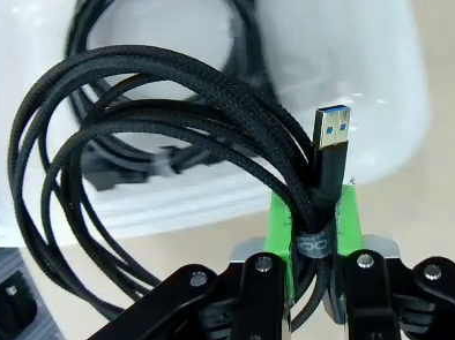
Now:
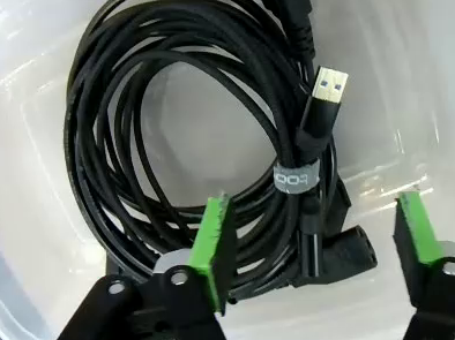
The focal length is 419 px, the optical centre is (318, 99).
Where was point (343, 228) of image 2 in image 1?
hidden
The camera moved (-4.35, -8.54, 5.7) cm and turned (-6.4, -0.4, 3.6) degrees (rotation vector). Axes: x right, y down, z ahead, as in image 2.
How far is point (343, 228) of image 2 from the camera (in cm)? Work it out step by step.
Match in image 1: hidden, so can't triangulate
Depth by eye ≈ 25.1 cm
